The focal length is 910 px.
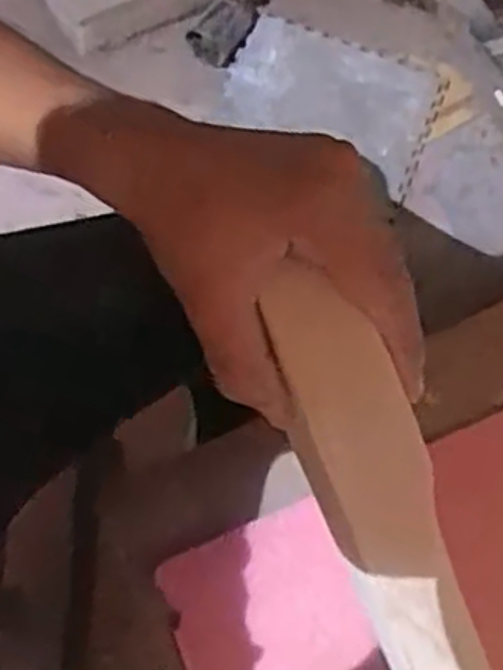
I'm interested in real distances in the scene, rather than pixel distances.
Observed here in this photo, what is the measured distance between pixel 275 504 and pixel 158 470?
13.6cm

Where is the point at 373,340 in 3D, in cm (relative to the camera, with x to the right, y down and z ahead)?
(4.5, 0.2, 33.2)

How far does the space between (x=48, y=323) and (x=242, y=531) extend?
0.21 metres

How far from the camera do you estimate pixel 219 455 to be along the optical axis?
0.78 m

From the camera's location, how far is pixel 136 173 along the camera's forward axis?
357 mm

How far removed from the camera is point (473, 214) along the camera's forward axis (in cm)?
130.1

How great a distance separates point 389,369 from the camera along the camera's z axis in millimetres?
333

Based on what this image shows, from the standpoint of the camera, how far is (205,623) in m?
0.68

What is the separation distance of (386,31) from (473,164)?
0.24 meters

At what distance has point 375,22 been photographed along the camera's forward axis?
4.292 feet

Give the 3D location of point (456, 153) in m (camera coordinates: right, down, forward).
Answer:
(0.300, -0.266, 1.298)

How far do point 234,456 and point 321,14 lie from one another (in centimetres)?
79.9

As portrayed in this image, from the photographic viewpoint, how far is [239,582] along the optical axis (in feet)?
2.24

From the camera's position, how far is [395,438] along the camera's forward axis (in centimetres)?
33.9

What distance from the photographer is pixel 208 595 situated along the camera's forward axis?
0.68 metres

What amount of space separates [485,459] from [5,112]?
48.3 centimetres

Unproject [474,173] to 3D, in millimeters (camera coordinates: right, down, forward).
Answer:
(326, -235, 1293)
